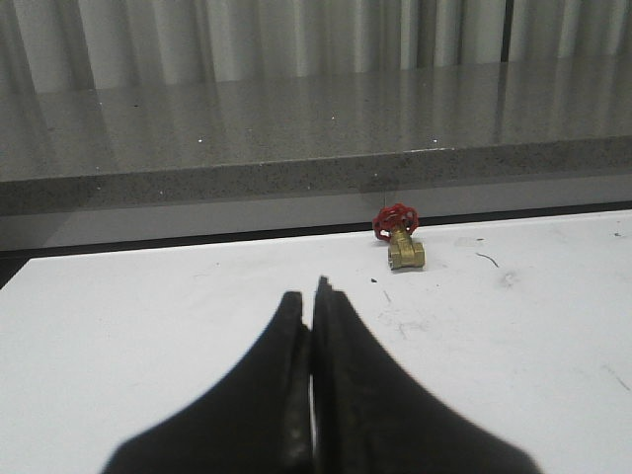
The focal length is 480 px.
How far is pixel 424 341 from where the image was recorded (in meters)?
0.395

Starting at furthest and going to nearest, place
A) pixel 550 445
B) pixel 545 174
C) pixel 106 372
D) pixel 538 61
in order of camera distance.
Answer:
pixel 538 61 > pixel 545 174 > pixel 106 372 > pixel 550 445

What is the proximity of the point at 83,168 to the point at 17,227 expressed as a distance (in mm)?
103

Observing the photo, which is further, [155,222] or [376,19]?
[376,19]

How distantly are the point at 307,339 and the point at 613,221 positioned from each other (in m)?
0.570

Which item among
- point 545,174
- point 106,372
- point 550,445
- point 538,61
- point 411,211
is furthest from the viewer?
point 538,61

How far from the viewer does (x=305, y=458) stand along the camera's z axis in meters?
0.067

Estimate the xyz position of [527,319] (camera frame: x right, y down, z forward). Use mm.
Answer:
(178, 88, 412)

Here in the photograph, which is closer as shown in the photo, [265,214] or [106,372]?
[106,372]

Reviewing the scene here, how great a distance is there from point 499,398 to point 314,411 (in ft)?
0.929

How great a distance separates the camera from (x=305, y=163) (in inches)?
21.79

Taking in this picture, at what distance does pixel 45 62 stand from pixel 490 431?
1.189 meters

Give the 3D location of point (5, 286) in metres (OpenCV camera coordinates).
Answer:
(-0.329, 0.076, 0.516)

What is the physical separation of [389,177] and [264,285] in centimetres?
19.6

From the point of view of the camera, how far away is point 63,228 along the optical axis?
0.575 metres

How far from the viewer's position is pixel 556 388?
34.1cm

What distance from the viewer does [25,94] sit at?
3.716ft

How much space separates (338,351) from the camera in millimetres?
88

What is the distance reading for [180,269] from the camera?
0.528 metres

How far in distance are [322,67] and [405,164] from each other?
2.235ft

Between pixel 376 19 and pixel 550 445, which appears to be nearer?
pixel 550 445

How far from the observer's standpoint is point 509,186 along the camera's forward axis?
0.577 meters

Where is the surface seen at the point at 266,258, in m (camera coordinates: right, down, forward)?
(-0.057, 0.048, 0.540)
